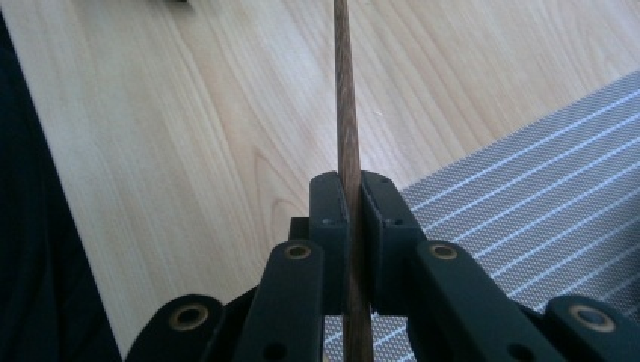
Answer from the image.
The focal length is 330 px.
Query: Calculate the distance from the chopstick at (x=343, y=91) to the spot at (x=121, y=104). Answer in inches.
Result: 5.0 inches or so.
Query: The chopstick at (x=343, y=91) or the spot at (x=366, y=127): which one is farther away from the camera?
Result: That's the spot at (x=366, y=127).
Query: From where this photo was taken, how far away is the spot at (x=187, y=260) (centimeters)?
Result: Depth: 16.6 centimeters.
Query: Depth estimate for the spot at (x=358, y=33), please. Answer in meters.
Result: Close to 0.205 meters.
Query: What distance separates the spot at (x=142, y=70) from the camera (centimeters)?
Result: The depth is 18.8 centimeters.
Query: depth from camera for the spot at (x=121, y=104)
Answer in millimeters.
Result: 182 millimeters.
